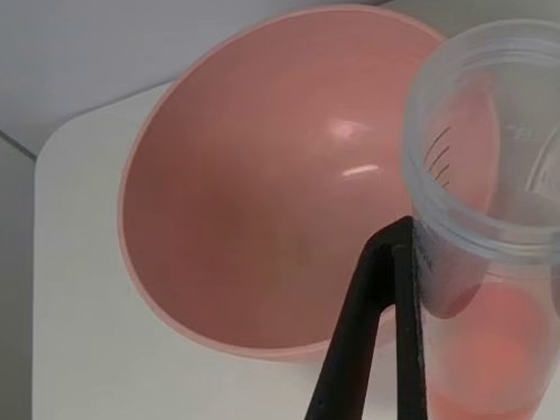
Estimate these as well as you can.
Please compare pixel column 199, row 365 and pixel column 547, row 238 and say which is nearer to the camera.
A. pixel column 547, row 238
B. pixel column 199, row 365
A.
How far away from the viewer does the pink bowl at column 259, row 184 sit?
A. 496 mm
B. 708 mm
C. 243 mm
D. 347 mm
D.
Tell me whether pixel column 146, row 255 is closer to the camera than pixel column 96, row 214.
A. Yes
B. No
A.
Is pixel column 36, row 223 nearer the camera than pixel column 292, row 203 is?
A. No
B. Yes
A.
